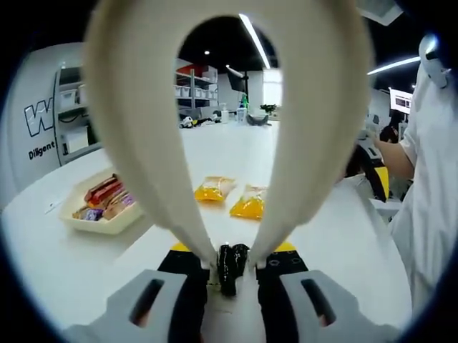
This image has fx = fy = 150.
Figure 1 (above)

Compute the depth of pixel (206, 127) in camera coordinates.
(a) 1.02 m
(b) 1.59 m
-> a
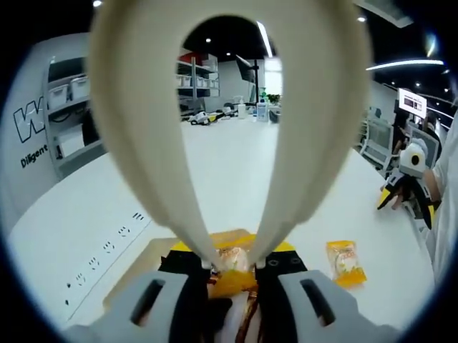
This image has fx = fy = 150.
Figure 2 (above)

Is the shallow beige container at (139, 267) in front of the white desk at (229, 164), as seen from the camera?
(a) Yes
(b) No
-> a
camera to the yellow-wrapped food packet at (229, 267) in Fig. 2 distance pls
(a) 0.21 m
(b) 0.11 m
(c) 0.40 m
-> b
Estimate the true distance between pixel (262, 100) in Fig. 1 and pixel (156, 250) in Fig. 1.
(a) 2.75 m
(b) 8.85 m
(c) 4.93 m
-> c
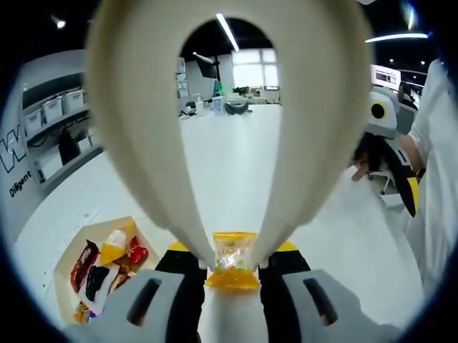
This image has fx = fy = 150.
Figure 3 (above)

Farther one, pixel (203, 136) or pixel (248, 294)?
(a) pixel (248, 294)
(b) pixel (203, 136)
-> b
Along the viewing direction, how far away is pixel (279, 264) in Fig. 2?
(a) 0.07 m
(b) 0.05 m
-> a
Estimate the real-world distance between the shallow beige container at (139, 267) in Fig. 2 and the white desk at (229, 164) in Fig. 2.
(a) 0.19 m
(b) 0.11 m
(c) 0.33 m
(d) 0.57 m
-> c
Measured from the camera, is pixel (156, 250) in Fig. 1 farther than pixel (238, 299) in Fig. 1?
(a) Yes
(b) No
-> a
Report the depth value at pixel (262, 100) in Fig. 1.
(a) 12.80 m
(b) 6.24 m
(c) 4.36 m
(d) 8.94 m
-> c
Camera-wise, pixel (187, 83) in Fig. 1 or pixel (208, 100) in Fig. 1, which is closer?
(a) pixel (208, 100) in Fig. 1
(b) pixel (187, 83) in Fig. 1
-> b
